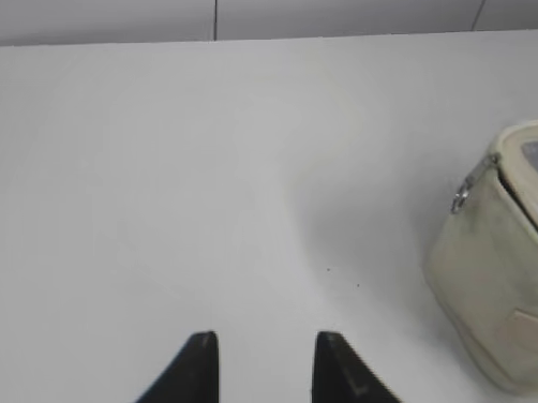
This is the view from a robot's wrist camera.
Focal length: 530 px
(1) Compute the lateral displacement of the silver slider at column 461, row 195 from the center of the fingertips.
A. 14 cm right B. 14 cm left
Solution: A.
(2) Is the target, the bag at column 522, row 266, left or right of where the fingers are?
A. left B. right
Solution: B.
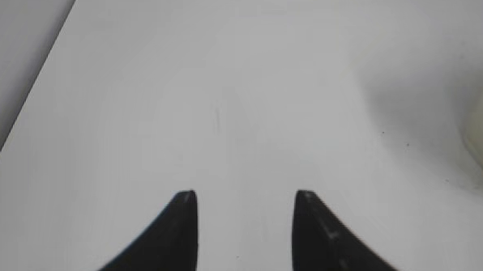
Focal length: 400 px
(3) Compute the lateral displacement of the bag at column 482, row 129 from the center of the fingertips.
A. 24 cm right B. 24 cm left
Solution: A.
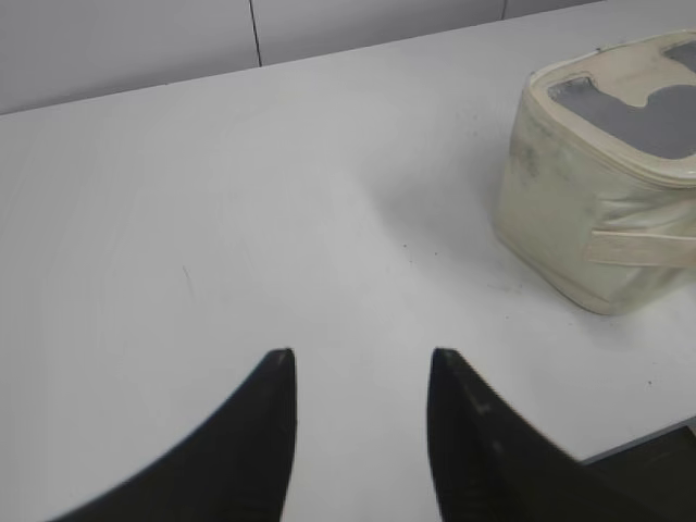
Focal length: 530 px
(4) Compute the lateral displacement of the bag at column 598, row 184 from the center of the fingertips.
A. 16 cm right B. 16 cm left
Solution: A.
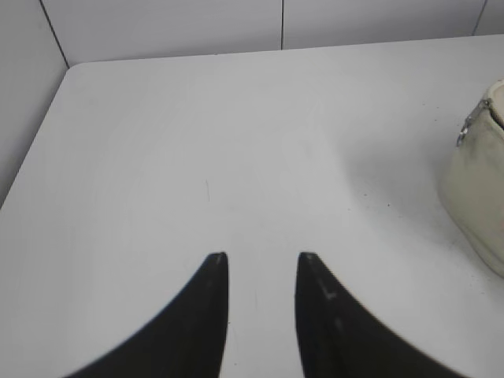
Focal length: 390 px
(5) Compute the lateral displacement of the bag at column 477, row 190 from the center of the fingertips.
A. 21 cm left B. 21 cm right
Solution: B.
